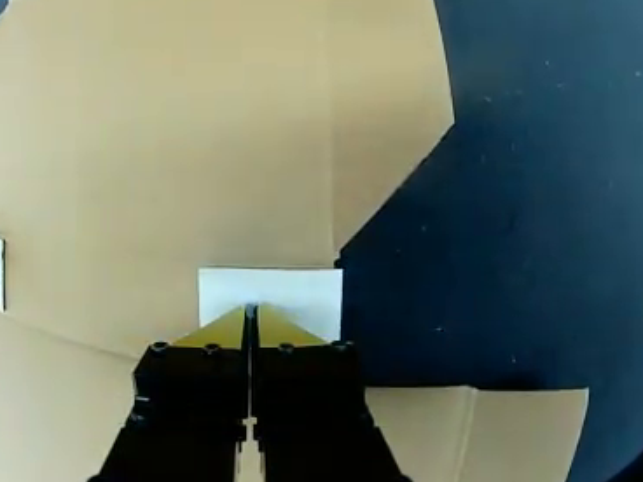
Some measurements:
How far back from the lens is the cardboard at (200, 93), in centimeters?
11.3 cm
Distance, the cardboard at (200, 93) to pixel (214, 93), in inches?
0.2 in
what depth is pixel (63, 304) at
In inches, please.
4.7 in
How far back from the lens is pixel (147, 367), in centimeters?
7.1 cm
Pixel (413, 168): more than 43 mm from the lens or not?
yep
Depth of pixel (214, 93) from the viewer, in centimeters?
11.3 cm
